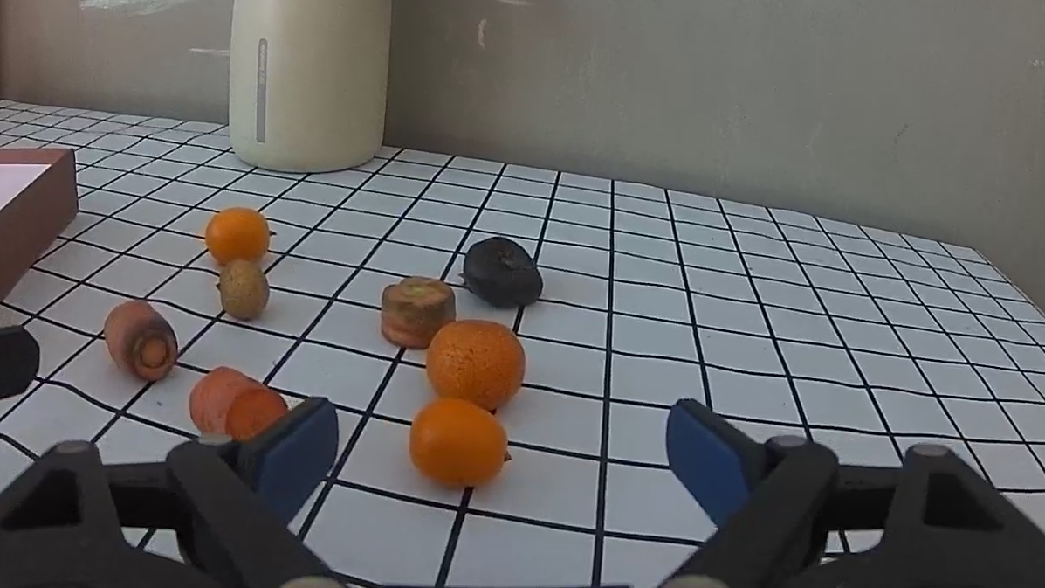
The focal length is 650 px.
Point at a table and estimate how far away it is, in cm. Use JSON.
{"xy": [828, 361], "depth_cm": 32.8}
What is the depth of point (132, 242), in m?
0.358
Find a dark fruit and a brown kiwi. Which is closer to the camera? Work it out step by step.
Dark fruit: at (503, 272), depth ≈ 33.9 cm
Brown kiwi: at (244, 287), depth ≈ 29.2 cm
Depths: 29.2 < 33.9
Answer: brown kiwi
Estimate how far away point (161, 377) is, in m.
0.250
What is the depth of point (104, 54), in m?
0.633
